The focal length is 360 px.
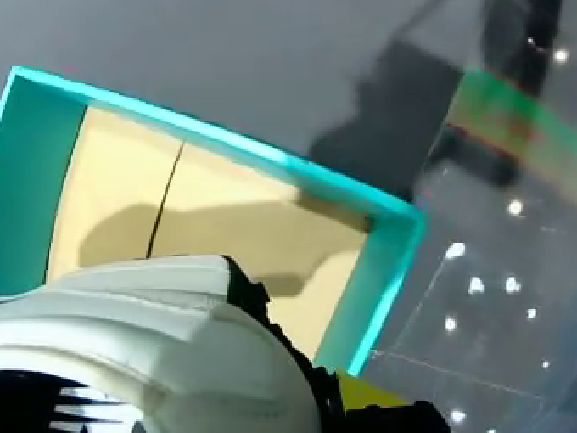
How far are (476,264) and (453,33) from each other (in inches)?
10.34

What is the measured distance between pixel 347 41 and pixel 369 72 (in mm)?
42

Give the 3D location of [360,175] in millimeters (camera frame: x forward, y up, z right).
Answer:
(358, 42, 72)

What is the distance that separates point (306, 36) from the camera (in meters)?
0.35

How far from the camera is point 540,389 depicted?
360 millimetres

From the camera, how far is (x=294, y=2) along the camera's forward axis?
348mm

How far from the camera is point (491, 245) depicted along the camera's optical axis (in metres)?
0.35

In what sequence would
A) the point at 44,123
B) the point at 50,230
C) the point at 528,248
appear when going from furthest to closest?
the point at 50,230, the point at 528,248, the point at 44,123

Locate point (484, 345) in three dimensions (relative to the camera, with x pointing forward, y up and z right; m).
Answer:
(0.361, -0.152, 0.231)

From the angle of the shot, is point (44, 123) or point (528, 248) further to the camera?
point (528, 248)

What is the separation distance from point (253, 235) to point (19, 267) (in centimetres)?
28.7

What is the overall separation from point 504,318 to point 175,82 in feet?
1.52

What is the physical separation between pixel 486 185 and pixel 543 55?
0.639ft

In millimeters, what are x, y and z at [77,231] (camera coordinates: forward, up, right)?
(382, -14, -257)

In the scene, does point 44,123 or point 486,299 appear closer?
point 44,123

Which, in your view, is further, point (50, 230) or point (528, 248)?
point (50, 230)

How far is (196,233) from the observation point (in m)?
0.37

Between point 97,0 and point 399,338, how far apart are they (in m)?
0.57

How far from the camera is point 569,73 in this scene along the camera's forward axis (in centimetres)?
32.3

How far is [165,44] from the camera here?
0.36m

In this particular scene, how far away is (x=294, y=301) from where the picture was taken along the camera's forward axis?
370 millimetres

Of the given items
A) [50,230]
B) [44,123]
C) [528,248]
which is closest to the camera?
[44,123]

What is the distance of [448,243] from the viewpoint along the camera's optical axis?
13.99 inches
